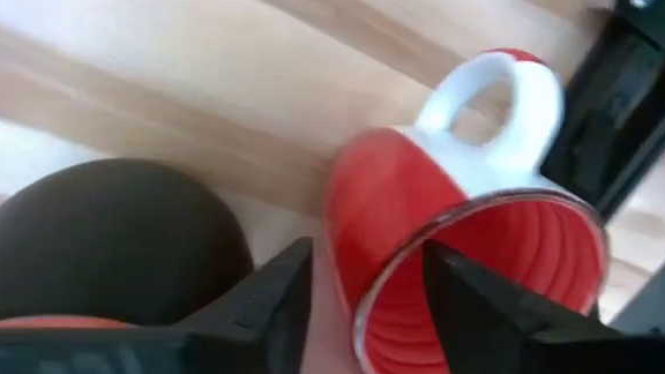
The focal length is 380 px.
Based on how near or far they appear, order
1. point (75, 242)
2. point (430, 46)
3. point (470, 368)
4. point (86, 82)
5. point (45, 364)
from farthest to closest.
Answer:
1. point (430, 46)
2. point (86, 82)
3. point (75, 242)
4. point (470, 368)
5. point (45, 364)

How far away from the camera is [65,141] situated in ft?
0.558

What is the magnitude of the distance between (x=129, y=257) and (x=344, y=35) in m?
0.131

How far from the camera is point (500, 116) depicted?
0.211 m

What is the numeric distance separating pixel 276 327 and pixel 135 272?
59 mm

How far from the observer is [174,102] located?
17.3 centimetres

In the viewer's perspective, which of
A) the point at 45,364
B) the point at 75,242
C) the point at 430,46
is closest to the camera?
the point at 45,364

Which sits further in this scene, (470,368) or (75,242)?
(75,242)

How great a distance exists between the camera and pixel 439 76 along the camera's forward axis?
0.194 meters

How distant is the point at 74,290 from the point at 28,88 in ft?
0.379

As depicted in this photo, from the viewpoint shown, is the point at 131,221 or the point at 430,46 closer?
the point at 131,221

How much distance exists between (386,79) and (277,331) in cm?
15.2

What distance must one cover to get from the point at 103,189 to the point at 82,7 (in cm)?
8.0

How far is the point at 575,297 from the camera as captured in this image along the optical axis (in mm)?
132

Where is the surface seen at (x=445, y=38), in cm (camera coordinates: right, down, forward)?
(5.6, -7.3, 18.6)

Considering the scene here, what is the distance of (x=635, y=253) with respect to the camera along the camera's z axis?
275 millimetres

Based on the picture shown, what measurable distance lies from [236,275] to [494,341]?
89 mm

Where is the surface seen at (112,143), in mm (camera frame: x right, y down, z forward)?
(-104, -20, 175)

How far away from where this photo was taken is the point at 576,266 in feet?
0.431

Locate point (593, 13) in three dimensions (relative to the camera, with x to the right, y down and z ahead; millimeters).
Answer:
(137, -91, 196)

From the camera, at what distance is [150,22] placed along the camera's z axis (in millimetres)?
157

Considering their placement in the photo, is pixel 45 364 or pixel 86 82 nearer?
pixel 45 364

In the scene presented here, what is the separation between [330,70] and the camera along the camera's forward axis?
0.181 meters
